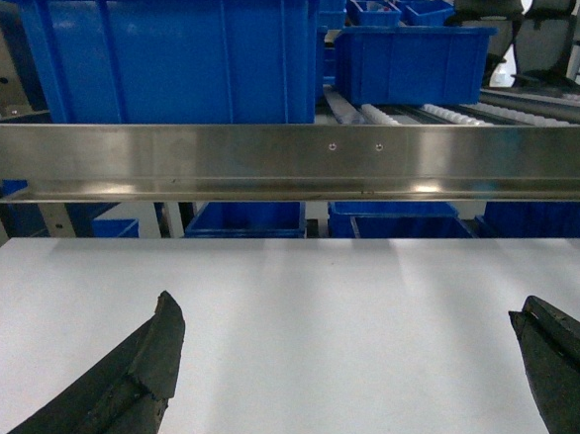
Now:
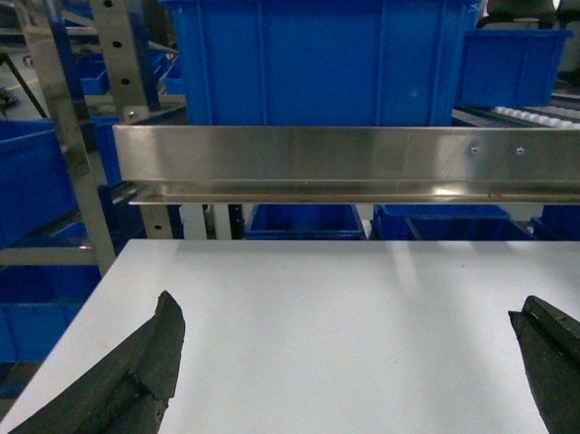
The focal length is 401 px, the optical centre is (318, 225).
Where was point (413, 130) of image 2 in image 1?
[265, 127]
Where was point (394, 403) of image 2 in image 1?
[201, 401]
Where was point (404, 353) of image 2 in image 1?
[234, 350]
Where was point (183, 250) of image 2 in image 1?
[60, 249]
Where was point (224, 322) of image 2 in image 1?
[70, 320]
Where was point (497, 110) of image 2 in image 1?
[424, 107]
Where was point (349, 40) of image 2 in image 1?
[193, 37]
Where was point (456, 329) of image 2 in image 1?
[298, 327]
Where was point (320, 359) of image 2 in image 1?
hidden
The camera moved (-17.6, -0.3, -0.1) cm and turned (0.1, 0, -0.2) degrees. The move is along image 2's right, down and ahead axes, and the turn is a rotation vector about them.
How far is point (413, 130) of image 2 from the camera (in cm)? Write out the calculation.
Match in image 1: (265, 127)
Lens distortion: small
With the camera's turn undone = (265, 127) rotated by (-0.1, 0, 0.2) degrees = (265, 128)
Disparity in x = 265 − 413 = -148 px
Pixels from centre = 265 − 318 = -53 px
Depth = (focal length × move right − pixels from centre × move ahead) / disparity = (401 × (-17.6) − (-53) × (-0.1)) / (-148) = (-7057.6 − 5.3) / (-148) = -7062.9 / (-148) = 47.7 cm
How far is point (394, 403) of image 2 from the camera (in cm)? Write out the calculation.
Match in image 1: (201, 401)
Lens distortion: small
With the camera's turn undone = (201, 401) rotated by (-0.1, 0, 0.2) degrees = (200, 401)
Disparity in x = 200 − 394 = -194 px
Pixels from centre = 200 − 318 = -118 px
Depth = (focal length × move right − pixels from centre × move ahead) / disparity = (401 × (-17.6) − (-118) × (-0.1)) / (-194) = (-7057.6 − 11.8) / (-194) = -7069.4 / (-194) = 36.4 cm
